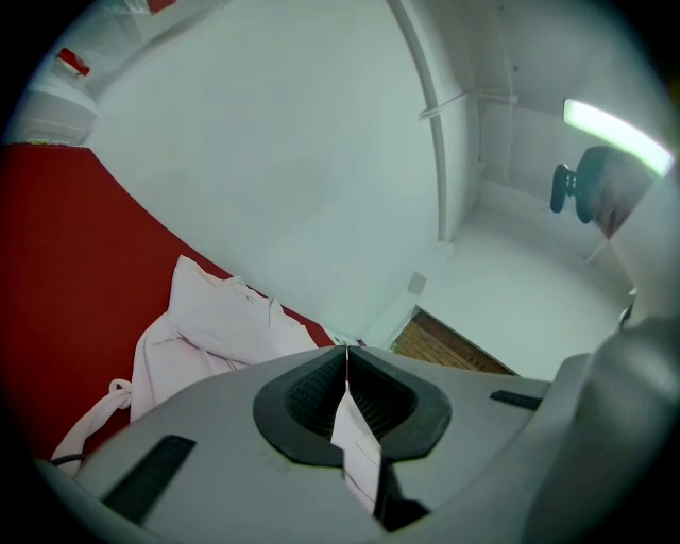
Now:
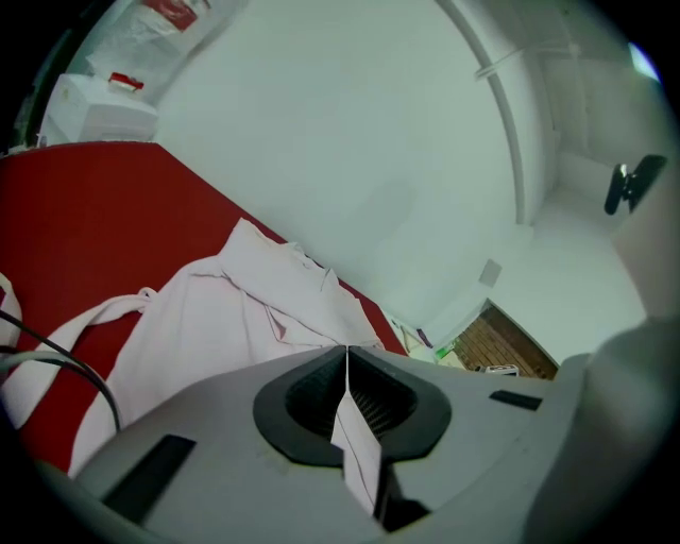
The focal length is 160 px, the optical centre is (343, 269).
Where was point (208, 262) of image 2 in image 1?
[162, 325]
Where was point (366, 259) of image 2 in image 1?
[306, 284]
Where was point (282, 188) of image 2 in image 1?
[222, 216]
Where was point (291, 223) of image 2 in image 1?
[231, 253]
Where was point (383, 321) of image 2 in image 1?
[327, 341]
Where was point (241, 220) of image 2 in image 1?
[181, 258]
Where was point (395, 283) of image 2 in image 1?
[334, 302]
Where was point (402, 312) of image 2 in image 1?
[340, 327]
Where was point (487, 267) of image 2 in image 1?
[413, 279]
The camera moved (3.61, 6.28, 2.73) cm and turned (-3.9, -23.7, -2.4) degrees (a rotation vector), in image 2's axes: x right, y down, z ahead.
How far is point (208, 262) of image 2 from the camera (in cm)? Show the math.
In image 1: (162, 325)
Lens distortion: too large to triangulate
Depth by eye ≈ 20.2 cm
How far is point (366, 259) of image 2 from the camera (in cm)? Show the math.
In image 1: (306, 284)
Lens distortion: small
With the camera's turn undone = (306, 284) rotated by (3.9, 23.7, 2.4) degrees = (373, 273)
Shift in y = 273 − 259 = 14 px
Pixels from centre = 273 − 269 = 4 px
Depth = (focal length × move down − pixels from centre × move ahead) ÷ shift = (160 × 6.28 − 4 × 2.73) ÷ 14 = (1004.8 − 10.92) ÷ 14 = 993.88 ÷ 14 = 71.0 cm
